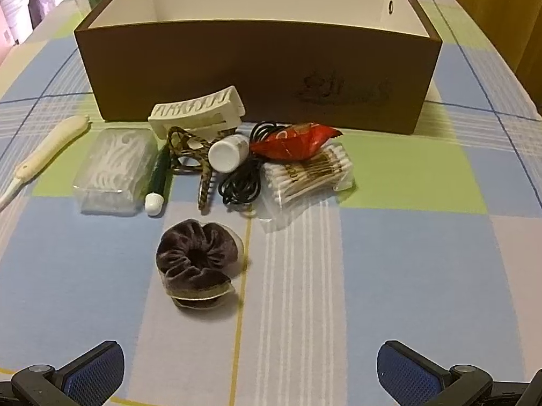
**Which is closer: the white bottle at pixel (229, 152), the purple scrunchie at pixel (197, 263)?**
Weighing the white bottle at pixel (229, 152) against the purple scrunchie at pixel (197, 263) for camera distance, the nearer is the purple scrunchie.

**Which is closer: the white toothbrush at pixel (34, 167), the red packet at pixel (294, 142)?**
Weighing the white toothbrush at pixel (34, 167) against the red packet at pixel (294, 142) for camera distance, the nearer is the red packet.

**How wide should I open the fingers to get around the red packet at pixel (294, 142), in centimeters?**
The red packet at pixel (294, 142) is roughly 3.0 cm across.

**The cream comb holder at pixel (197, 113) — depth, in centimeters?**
The distance from the camera to the cream comb holder at pixel (197, 113) is 33.5 cm.

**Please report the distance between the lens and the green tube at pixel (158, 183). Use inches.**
From where the picture was taken, the green tube at pixel (158, 183) is about 13.4 in away.

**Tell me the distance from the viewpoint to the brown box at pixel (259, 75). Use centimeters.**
The distance between the lens and the brown box at pixel (259, 75) is 32.8 cm.

